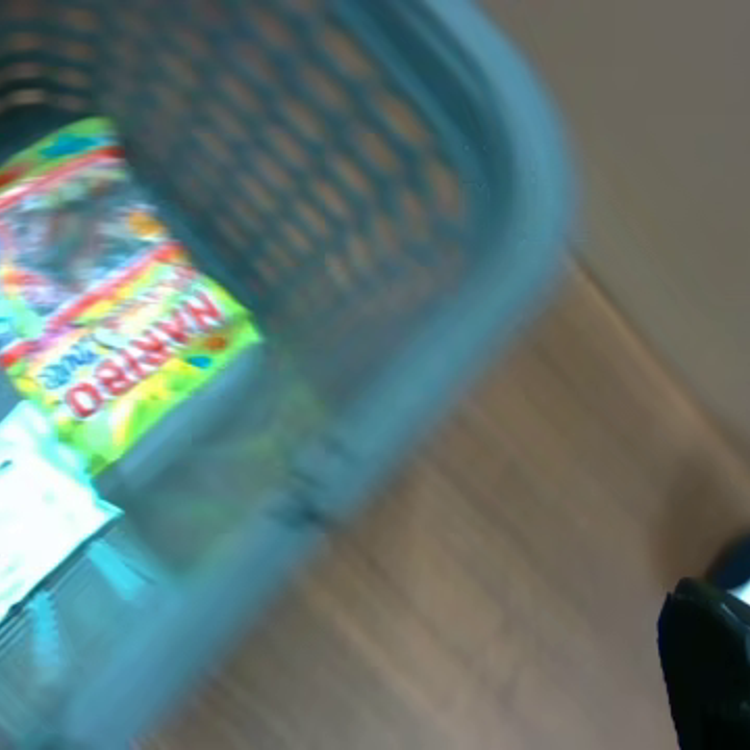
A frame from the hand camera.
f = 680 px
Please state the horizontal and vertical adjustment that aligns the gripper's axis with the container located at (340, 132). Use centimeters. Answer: 0.6 to the right, then 3.8 up
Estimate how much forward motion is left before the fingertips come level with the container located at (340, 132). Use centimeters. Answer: 24.5
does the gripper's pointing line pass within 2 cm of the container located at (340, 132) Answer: no
